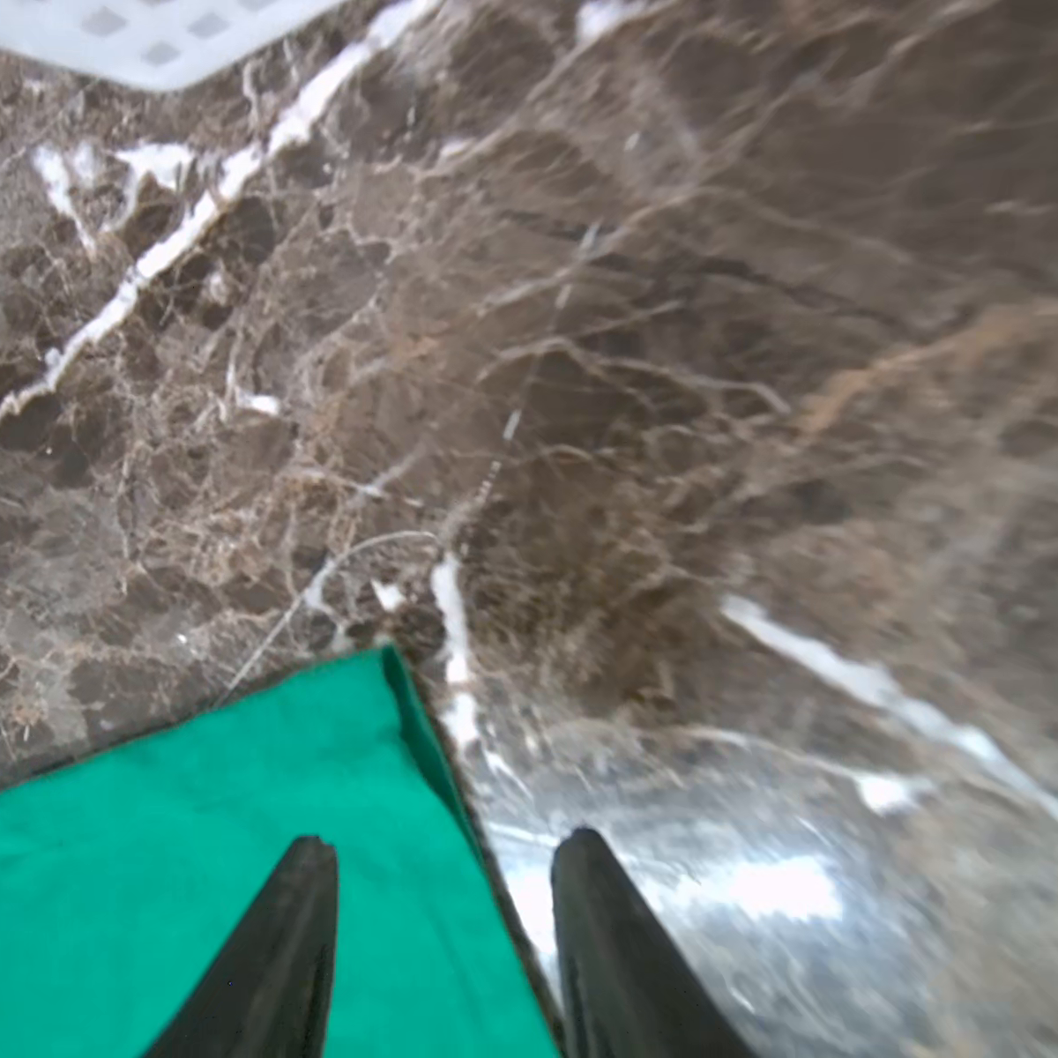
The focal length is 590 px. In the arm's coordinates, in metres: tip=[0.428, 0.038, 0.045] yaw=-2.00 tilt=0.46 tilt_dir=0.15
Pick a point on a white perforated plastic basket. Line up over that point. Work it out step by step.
White perforated plastic basket: pixel (156, 46)
Spot straight below the gripper: (487, 767)
Gap right in the picture ≈ -0.056 m
Gap up in the picture ≈ 0.128 m
Picture right, in the arm's axes = (cos(yaw), sin(yaw)) = (cos(-2.00), sin(-2.00)) = (-0.416, -0.909)
Picture up, in the arm's axes = (-sin(yaw), cos(yaw)) = (0.909, -0.416)
Move = gap right · picture right + gap up · picture up = -0.056 · (-0.416, -0.909) + 0.128 · (0.909, -0.416) = (0.140, -0.002) m
Goal = tip + move = (0.428, 0.038) + (0.140, -0.002) = (0.568, 0.036) m
Length of the move = √(0.140² + (-0.002)²) = 0.140 m
Lined up before moving (within 0.02 m)? 0.140 ≥ 0.02, so no
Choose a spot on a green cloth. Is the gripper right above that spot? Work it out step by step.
Green cloth: pixel (32, 927)
Spot straight below the gripper: (487, 767)
Gap right in the picture ≈ -0.129 m
Gap up in the picture ≈ -0.060 m
Picture right, in the arm's axes = (cos(yaw), sin(yaw)) = (cos(-2.00), sin(-2.00)) = (-0.416, -0.909)
Picture up, in the arm's axes = (-sin(yaw), cos(yaw)) = (0.909, -0.416)
Move = gap right · picture right + gap up · picture up = -0.129 · (-0.416, -0.909) + (-0.060) · (0.909, -0.416) = (-0.001, 0.142) m
Goal = tip + move = (0.428, 0.038) + (-0.001, 0.142) = (0.427, 0.180) m
Length of the move = √((-0.001)² + 0.142²) = 0.142 m
Lined up (within 0.02 m)? 0.142 ≥ 0.02, so no
